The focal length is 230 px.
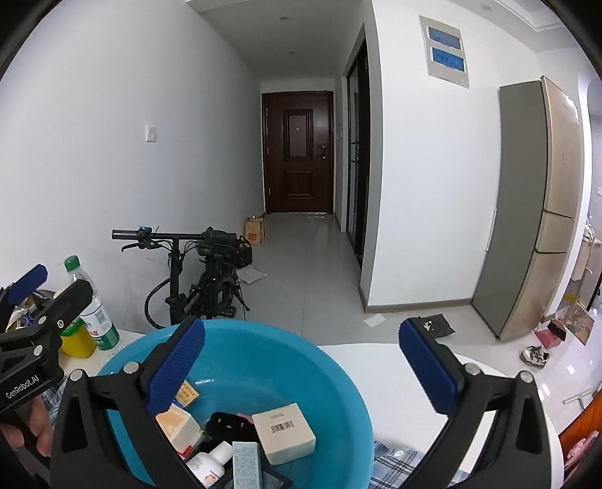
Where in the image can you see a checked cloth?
(395, 466)

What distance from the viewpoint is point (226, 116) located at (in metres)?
2.007

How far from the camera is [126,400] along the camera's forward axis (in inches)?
1.79

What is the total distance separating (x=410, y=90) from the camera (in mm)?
989

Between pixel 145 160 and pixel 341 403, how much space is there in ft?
4.249

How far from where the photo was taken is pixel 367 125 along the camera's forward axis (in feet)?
6.257

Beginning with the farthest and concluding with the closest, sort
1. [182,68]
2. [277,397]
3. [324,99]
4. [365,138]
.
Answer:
[324,99], [365,138], [182,68], [277,397]

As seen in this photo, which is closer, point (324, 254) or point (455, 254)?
point (455, 254)

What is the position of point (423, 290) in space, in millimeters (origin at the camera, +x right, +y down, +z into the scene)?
(921, 291, 1522)

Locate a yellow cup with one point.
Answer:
[76,340]

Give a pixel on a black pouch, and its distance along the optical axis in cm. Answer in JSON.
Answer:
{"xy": [222, 425], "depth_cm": 21.7}

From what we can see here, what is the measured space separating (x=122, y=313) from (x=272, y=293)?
120.3cm

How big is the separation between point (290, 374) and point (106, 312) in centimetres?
35.9

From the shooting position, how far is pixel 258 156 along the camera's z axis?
3.470 meters

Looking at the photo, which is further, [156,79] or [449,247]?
[449,247]

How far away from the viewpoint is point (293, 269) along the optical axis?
2.228m

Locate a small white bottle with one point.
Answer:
(211,462)

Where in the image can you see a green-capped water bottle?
[96, 302]

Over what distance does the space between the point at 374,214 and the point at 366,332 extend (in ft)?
2.553

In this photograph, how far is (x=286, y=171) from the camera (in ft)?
12.686

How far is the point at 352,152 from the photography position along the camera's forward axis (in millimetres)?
2570

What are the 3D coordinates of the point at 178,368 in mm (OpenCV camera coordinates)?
(-50, 48, 77)

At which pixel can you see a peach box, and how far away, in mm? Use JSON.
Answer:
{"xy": [176, 425], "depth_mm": 182}
